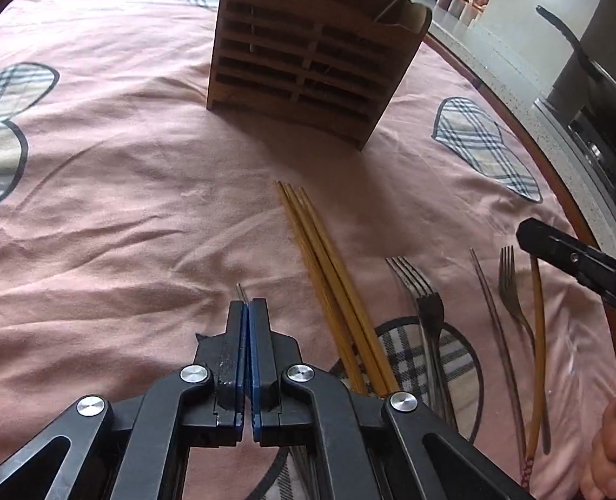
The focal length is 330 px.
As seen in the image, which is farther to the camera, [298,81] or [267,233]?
[298,81]

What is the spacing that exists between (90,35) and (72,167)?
22.5 centimetres

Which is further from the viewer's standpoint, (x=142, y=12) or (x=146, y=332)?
(x=142, y=12)

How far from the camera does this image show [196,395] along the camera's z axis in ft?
0.25

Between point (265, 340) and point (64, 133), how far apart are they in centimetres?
20.7

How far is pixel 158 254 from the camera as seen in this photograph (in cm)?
16.5

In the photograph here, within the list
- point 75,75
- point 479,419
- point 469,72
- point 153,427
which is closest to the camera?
point 153,427

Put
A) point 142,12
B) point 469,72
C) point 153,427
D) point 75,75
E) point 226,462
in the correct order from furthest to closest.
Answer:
point 469,72 > point 142,12 > point 75,75 > point 226,462 > point 153,427

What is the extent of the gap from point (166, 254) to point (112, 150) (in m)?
0.09

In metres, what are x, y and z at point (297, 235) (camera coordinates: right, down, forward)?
(-0.007, -0.009, 0.205)

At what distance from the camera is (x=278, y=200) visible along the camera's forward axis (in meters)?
0.22

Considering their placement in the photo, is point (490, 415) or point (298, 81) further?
point (298, 81)

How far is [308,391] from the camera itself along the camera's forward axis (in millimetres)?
79

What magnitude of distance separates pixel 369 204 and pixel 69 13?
0.45 m

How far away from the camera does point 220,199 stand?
0.20 m

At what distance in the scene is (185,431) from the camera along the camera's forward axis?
69 millimetres

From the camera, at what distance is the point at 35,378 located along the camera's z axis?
107 millimetres

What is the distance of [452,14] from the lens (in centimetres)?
88.5

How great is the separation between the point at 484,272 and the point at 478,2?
3.773 feet

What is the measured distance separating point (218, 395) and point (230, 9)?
227 millimetres

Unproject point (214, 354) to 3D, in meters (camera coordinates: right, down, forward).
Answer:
(-0.026, 0.031, 0.093)

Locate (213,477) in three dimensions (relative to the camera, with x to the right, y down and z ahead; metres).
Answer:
(-0.037, 0.105, 0.122)

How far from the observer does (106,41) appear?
257 millimetres
